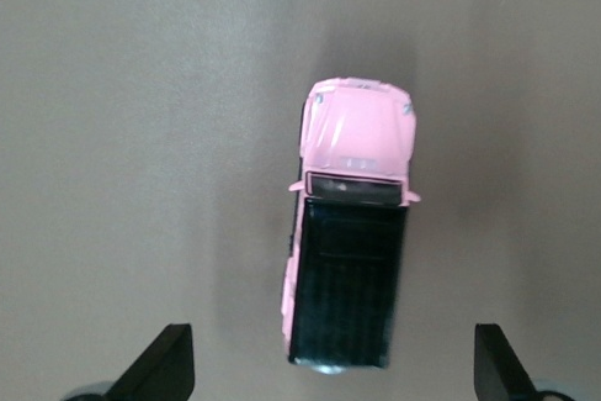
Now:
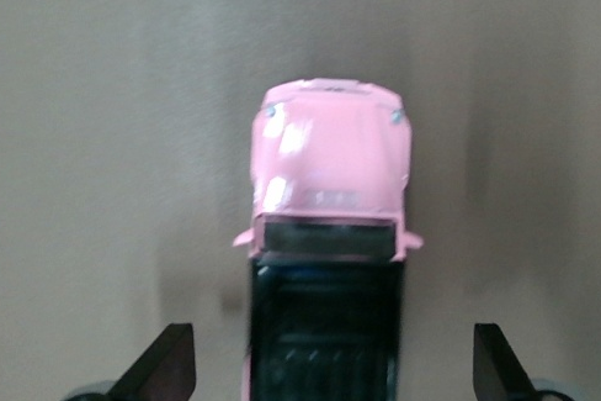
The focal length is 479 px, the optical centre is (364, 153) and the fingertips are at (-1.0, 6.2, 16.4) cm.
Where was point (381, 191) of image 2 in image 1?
[393, 161]
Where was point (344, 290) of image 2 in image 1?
[365, 224]
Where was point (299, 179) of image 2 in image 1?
[336, 149]
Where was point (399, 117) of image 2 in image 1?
[408, 110]
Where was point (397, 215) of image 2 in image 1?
[403, 178]
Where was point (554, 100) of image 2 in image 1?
[519, 103]
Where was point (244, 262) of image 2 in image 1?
[295, 202]
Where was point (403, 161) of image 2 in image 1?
[409, 141]
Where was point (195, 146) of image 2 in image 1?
[252, 121]
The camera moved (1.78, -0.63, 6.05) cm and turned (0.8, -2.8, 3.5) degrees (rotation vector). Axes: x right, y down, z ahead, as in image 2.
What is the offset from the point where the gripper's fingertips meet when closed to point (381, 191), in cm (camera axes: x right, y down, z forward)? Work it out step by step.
Same point in image 1: (393, 161)
Lens distortion: small
With the camera's turn undone = (393, 161) rotated by (-0.8, 2.8, -3.5) degrees = (417, 165)
Parallax in x = 417 - 381 = 36 px
Pixels from centre = 417 - 364 = 53 px
Depth = (focal length * move right - pixels from centre * move ahead) / parallax = (479 * 1.78 - 53 * 6.05) / 36 = (852.62 - 320.65) / 36 = 531.97 / 36 = 14.8 cm
Right of the camera = (x - centre x) * depth / focal length = (381 - 364) * 14.8 / 479 = 0.5 cm
Down from the camera = (y - centre y) * depth / focal length = (191 - 153) * 14.8 / 479 = 1.2 cm
Offset = (right, down, depth) - fingertips = (0.5, 1.2, 14.8) - (-1.0, 6.2, 16.4) = (1.5, -5.0, -1.6) cm
Would the fingertips close on that exact spot? no
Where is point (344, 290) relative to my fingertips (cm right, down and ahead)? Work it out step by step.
Same point in image 1: (365, 224)
Lens distortion: small
With the camera's turn undone = (365, 224) rotated by (-0.8, 2.8, -3.5) degrees = (393, 230)
Parallax in y = 230 - 290 = -60 px
Pixels from centre = 230 - 153 = 77 px
Depth = (focal length * move down - pixels from centre * move ahead) / parallax = (479 * (-0.63) - 77 * 6.05) / (-60) = (-301.77 - 465.85) / (-60) = -767.62 / (-60) = 12.8 cm
Right of the camera = (x - centre x) * depth / focal length = (344 - 364) * 12.8 / 479 = -0.5 cm
Down from the camera = (y - centre y) * depth / focal length = (290 - 153) * 12.8 / 479 = 3.7 cm
Offset = (right, down, depth) - fingertips = (-0.5, 3.7, 12.8) - (-1.0, 6.2, 16.4) = (0.5, -2.5, -3.6) cm
Would the fingertips close on that exact spot? no
